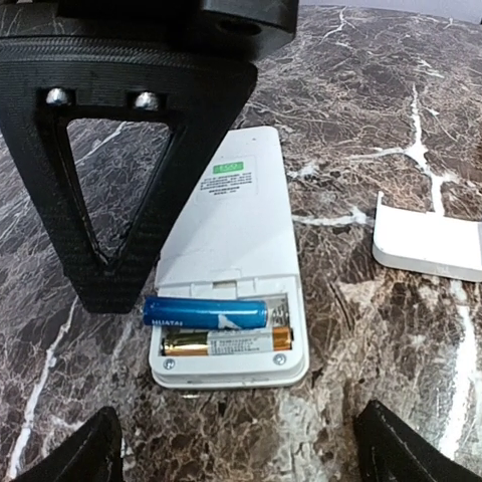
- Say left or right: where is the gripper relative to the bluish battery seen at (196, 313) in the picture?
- right
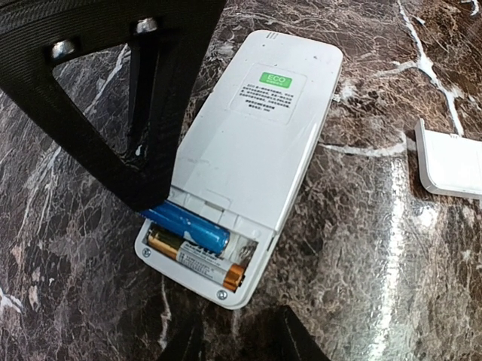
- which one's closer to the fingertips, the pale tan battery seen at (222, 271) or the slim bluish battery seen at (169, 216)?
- the pale tan battery
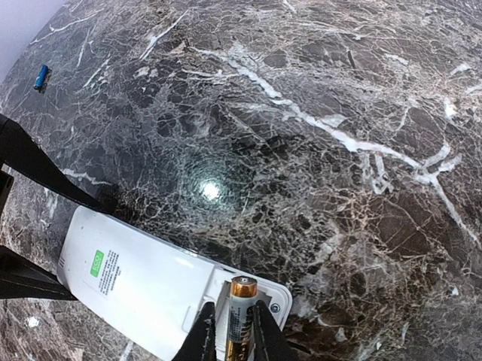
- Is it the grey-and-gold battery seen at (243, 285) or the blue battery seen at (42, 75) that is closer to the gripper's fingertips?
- the grey-and-gold battery
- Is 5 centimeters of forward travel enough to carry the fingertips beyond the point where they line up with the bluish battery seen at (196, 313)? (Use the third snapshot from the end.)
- yes
